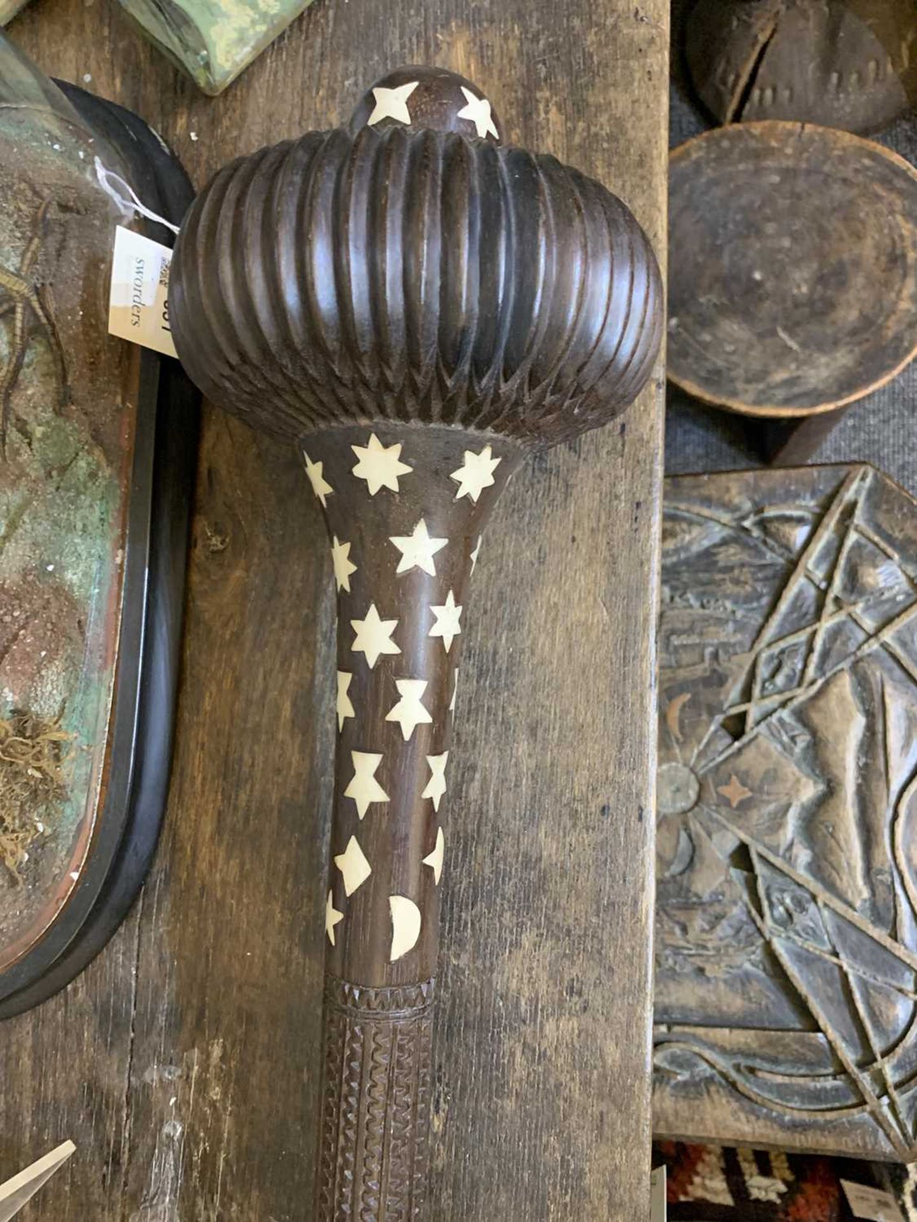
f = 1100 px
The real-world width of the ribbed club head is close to 10.5 centimeters.
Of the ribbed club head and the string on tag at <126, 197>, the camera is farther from the string on tag.
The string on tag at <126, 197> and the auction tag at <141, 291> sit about 2.9 centimeters from each other.
